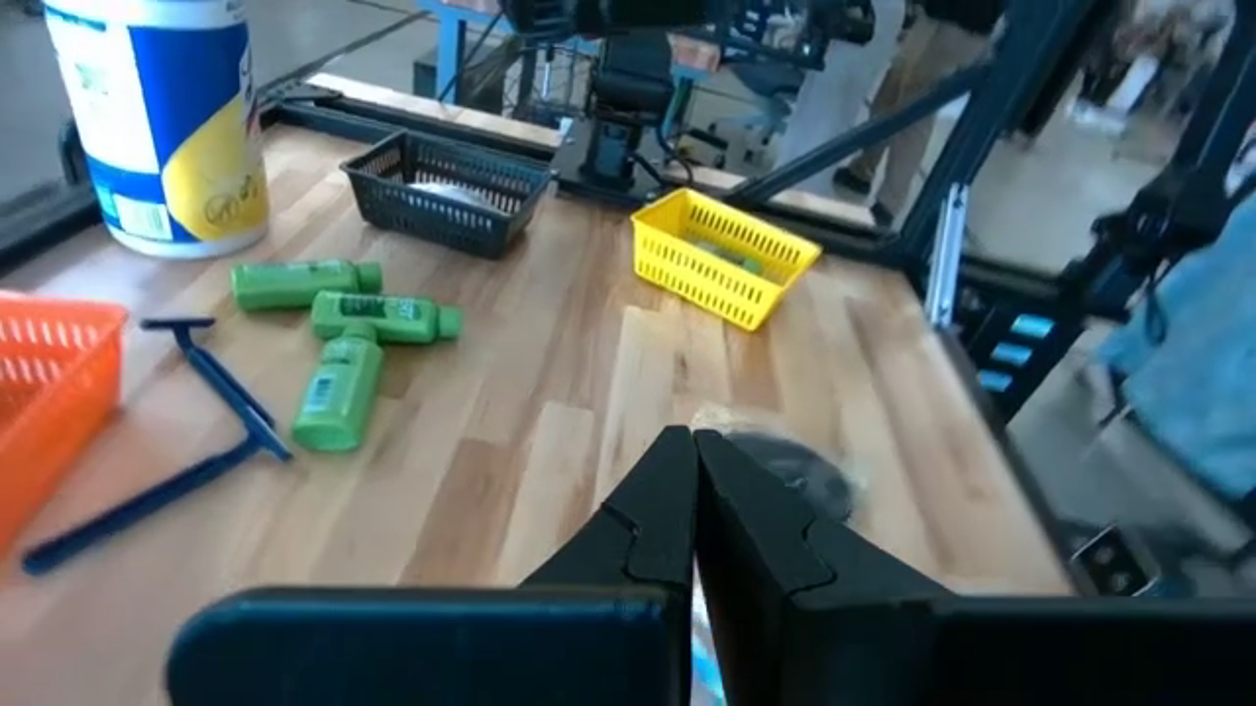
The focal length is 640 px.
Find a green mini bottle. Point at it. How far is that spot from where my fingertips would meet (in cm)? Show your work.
Where the fingertips would meet: at (691, 468), depth ≈ 11.0 cm
Green mini bottle: at (328, 428), depth ≈ 35.0 cm
Forward = object depth − fingertip depth = 35.0 − 11.0 = 24.0 cm
Right of the fingertips ≈ -17.8 cm
Down from the fingertips ≈ 2.0 cm
Total distance = √(forward² + right² + down²) = √(24.0² + (-17.8)² + 2.0²) = 29.9 cm
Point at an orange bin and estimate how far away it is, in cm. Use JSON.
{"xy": [59, 334], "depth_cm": 33.5}
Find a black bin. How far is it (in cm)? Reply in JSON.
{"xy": [477, 228], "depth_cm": 54.1}
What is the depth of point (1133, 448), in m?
2.15
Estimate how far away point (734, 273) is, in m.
0.54
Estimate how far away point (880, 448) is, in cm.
47.8
